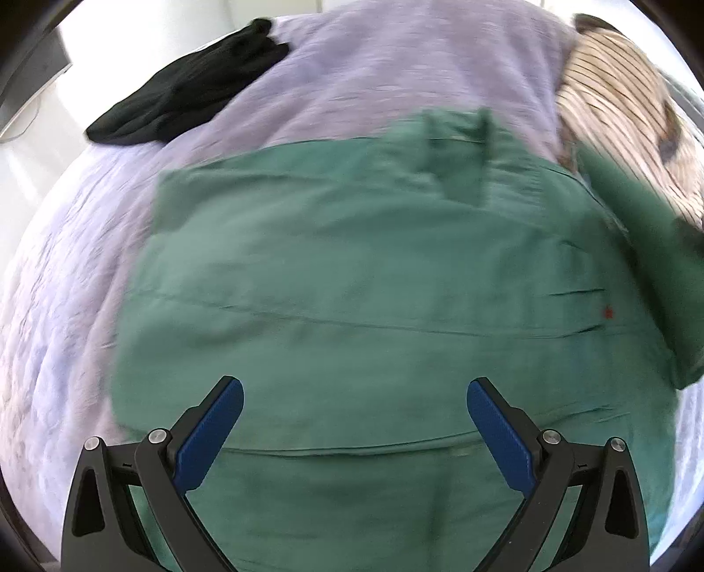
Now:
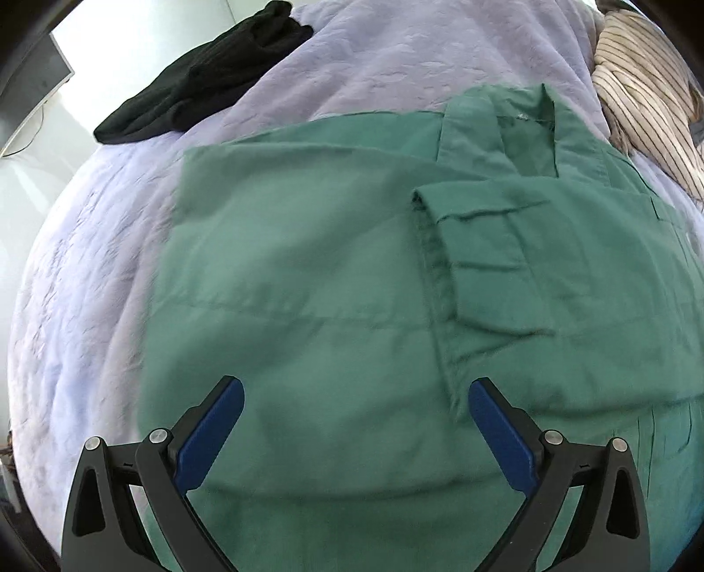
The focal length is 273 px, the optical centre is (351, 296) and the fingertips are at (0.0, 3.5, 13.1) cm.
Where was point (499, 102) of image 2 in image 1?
[437, 125]
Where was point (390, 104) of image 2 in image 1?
[337, 129]
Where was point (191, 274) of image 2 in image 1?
[161, 274]
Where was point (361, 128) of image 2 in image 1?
[301, 155]
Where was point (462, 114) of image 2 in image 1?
[395, 138]
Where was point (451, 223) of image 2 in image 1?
[369, 236]
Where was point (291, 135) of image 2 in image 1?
[245, 161]
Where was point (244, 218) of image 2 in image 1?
[203, 231]
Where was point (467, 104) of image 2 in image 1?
[403, 128]
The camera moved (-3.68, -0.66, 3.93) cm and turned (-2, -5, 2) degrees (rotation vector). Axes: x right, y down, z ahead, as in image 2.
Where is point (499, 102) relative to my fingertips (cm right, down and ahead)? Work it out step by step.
Match in image 1: (437, 125)
Lens distortion: too large to triangulate
Estimated depth ≈ 18.3 cm
Right of the camera ≈ 14.2 cm
Down from the camera ≈ -18.7 cm
Offset = (right, down, depth) − fingertips = (14.2, -18.7, 18.3) − (0.0, 3.5, 13.1) = (14.2, -22.2, 5.2) cm
Would closing now pinch that exact spot? no
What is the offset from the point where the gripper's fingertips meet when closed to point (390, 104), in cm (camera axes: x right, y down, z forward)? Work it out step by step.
Match in image 1: (337, 129)
Lens distortion: too large to triangulate
Estimated depth ≈ 21.0 cm
Right of the camera ≈ 3.7 cm
Down from the camera ≈ -18.3 cm
Offset = (right, down, depth) − fingertips = (3.7, -18.3, 21.0) − (0.0, 3.5, 13.1) = (3.7, -21.8, 7.9) cm
Would closing now pinch that exact spot? no
